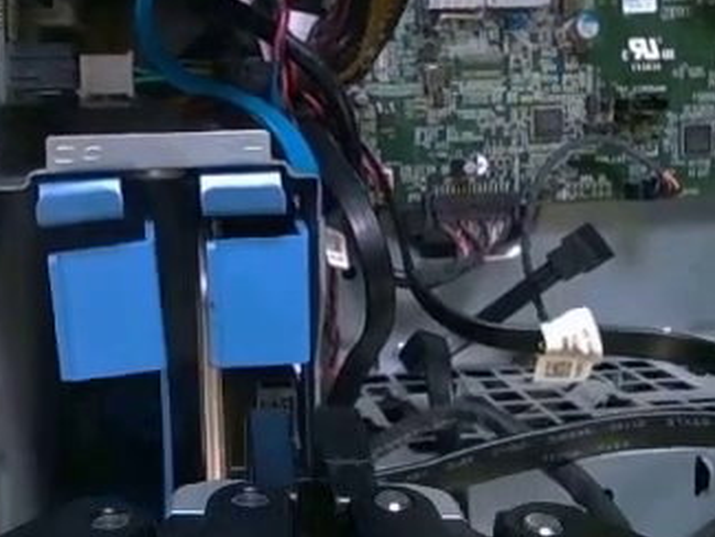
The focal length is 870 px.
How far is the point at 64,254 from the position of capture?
0.164 metres

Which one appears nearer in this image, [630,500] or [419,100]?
[630,500]

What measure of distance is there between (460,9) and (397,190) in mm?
68

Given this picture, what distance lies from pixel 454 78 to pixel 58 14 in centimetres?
15.7

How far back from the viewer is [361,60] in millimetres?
246

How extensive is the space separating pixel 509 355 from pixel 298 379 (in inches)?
6.11

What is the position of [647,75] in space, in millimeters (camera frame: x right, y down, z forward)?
(105, -71, 329)

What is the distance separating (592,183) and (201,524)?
0.830ft

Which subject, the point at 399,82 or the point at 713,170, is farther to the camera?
the point at 713,170

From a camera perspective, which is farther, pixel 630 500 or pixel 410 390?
pixel 410 390

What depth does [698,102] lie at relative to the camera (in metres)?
0.335

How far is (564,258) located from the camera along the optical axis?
1.002 ft

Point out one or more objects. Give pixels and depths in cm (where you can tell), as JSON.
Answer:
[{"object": "disk", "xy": [258, 291], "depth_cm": 17.4}, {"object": "looped blue cable", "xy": [190, 3]}, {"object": "small blue connector", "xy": [273, 428]}, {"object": "motherboard", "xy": [584, 60], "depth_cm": 32.2}, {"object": "perforated cage", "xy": [562, 399], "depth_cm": 30.1}]

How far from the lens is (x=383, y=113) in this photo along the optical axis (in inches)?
12.19

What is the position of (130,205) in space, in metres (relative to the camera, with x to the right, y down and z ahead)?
(-0.045, -0.012, 0.170)

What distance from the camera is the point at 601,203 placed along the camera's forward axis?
347 millimetres

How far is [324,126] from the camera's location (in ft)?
0.756

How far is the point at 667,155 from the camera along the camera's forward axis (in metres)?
0.337
